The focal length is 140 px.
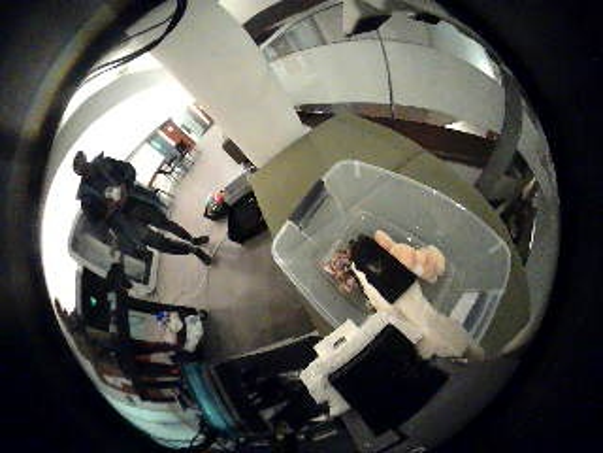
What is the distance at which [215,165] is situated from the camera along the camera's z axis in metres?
2.750

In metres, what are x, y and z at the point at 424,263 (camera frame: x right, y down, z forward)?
(0.277, 0.089, 0.234)

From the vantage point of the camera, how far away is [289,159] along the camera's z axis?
2.457 ft

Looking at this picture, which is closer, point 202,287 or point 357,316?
point 357,316

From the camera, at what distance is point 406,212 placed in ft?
0.991

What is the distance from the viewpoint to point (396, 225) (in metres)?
0.370

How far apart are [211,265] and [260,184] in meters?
1.195

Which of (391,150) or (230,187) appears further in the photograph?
(230,187)

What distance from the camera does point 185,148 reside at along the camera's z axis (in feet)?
13.799

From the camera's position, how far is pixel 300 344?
43.8cm

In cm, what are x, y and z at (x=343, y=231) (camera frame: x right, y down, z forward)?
(14.5, 2.7, 44.2)

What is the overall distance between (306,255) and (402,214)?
291 millimetres

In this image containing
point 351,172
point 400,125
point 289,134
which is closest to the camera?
point 351,172

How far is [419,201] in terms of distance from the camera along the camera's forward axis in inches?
9.58

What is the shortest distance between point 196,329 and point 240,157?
7.192ft

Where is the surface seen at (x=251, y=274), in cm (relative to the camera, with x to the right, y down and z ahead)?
(-40.9, 44.6, 112.7)

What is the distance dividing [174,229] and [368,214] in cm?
179.5

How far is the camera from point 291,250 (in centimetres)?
35.2

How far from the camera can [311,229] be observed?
0.377m

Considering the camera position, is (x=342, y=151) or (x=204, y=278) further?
(x=204, y=278)

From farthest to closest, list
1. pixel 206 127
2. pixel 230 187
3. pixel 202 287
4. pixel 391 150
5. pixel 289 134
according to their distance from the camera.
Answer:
pixel 206 127
pixel 230 187
pixel 202 287
pixel 289 134
pixel 391 150

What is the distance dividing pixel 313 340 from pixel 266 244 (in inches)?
34.60

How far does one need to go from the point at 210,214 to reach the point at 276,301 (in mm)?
1324
